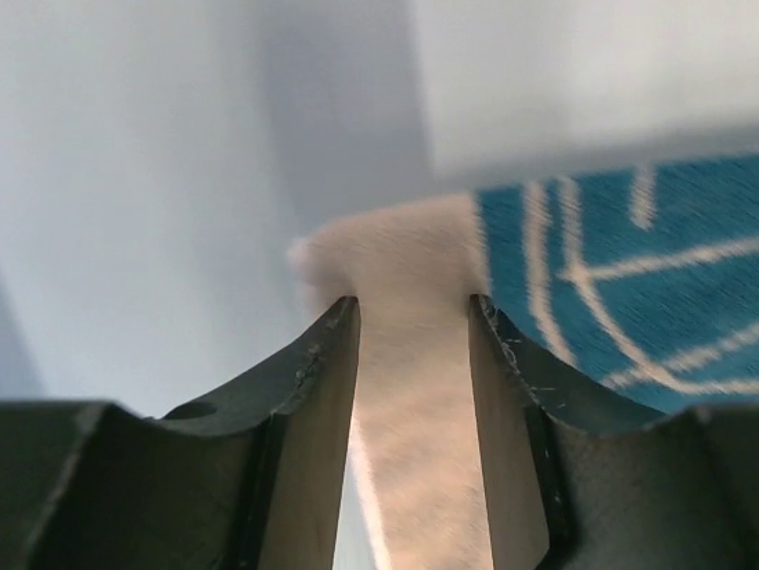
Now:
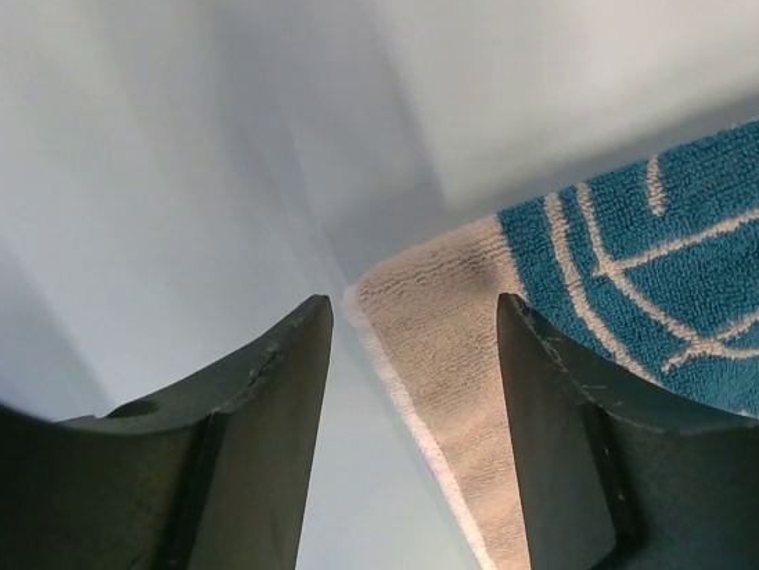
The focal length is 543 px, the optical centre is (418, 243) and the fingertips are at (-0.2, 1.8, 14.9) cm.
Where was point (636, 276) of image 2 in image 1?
[604, 288]
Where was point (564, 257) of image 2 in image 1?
[535, 253]
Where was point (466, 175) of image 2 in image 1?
[452, 141]
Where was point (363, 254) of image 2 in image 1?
[324, 205]
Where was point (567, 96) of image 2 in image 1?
[567, 77]
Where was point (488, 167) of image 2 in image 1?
[477, 137]
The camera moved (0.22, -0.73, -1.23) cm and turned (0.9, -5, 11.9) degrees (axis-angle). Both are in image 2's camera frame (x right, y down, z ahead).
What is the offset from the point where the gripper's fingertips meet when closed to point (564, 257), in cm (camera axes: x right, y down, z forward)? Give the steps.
Match in image 1: (535, 253)
Lens distortion: small
Without the rotation = (535, 253) rotated by (-0.9, 5, -11.9) degrees = (586, 232)
Parallax in y = 232 − 257 = -25 px
Pixels from centre = 232 − 243 = -11 px
Depth = (focal length × move down − pixels from centre × move ahead) ÷ parallax = (543 × (-0.73) − (-11) × (-1.23)) ÷ (-25) = (-396.39 − 13.53) ÷ (-25) = -409.92 ÷ (-25) = 16.4 cm
Right of the camera = (x − centre x) × depth ÷ focal length = (564 − 418) × 16.4 ÷ 543 = 4.4 cm
Down from the camera = (y − centre y) × depth ÷ focal length = (257 − 243) × 16.4 ÷ 543 = 0.4 cm
Offset = (right, down, depth) − fingertips = (4.4, 0.4, 16.4) − (-0.2, 1.8, 14.9) = (4.6, -1.4, 1.5) cm
Would closing now pinch that exact spot? no
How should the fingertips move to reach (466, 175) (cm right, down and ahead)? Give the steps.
Match in image 1: (452, 141)
Lens distortion: small
Without the rotation = (452, 141) rotated by (-0.9, 5, -11.9) degrees = (478, 139)
Parallax in y = 139 − 175 = -36 px
Pixels from centre = 139 − 243 = -104 px
Depth = (focal length × move down − pixels from centre × move ahead) ÷ parallax = (543 × (-0.73) − (-104) × (-1.23)) ÷ (-36) = (-396.39 − 127.92) ÷ (-36) = -524.31 ÷ (-36) = 14.6 cm
Right of the camera = (x − centre x) × depth ÷ focal length = (466 − 418) × 14.6 ÷ 543 = 1.3 cm
Down from the camera = (y − centre y) × depth ÷ focal length = (175 − 243) × 14.6 ÷ 543 = -1.8 cm
Offset = (right, down, depth) − fingertips = (1.3, -1.8, 14.6) − (-0.2, 1.8, 14.9) = (1.5, -3.6, -0.3) cm
Would closing now pinch that exact spot? no
